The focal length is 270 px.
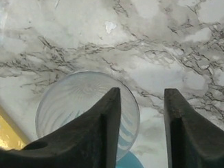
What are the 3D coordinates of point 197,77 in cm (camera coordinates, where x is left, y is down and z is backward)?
(-11.9, -0.9, -36.6)

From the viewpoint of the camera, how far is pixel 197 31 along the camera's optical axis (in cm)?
35.6

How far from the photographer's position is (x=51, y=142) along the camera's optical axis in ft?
0.27

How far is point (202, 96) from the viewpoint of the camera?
371 mm

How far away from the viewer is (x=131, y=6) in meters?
0.34

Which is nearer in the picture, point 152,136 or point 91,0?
point 91,0

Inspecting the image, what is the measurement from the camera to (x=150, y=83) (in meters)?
0.36

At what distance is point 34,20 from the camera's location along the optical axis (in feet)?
1.10

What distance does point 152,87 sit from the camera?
363 mm

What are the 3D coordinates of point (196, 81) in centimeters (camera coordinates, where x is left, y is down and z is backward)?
(-11.8, -0.4, -36.7)

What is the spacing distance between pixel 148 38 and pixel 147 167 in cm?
17.5

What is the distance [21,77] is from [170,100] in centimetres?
26.5

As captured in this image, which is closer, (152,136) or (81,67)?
(81,67)

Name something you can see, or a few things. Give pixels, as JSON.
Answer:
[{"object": "clear glass", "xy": [68, 107]}]

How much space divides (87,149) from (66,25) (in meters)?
0.28

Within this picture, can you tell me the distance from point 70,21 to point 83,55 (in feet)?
0.15

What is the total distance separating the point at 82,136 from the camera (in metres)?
0.09

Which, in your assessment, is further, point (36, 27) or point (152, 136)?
point (152, 136)
